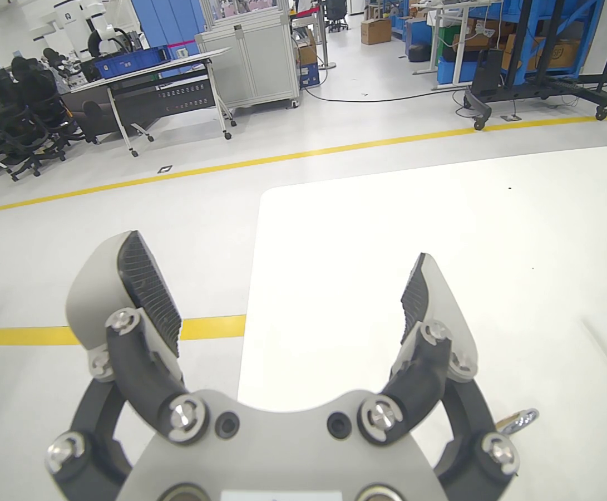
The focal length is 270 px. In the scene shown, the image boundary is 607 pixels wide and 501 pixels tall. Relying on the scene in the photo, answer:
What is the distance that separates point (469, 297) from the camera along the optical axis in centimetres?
31.4

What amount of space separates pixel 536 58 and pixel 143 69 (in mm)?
3535

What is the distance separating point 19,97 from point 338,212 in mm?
4632

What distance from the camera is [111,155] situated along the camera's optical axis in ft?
9.301

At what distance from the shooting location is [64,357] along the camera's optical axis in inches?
45.91

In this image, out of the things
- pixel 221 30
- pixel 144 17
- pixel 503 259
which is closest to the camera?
pixel 503 259

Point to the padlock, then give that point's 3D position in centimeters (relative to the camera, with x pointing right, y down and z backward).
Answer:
[518, 422], at (18.8, 15.0, -22.9)

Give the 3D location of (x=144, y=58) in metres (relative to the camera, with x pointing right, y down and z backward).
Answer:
(-1.458, -1.759, -2.222)

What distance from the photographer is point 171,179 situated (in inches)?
87.25

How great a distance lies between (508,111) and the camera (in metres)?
2.180

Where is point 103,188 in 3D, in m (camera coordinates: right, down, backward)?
(-1.870, -0.579, -2.320)

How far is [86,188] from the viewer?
93.14 inches

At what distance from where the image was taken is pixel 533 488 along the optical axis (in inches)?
7.79

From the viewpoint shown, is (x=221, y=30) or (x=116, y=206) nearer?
(x=116, y=206)

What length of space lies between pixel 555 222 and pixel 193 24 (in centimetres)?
887.8

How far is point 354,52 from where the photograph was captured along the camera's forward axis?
4366mm

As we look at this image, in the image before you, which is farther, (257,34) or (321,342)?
(257,34)

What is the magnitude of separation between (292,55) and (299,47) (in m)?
0.681
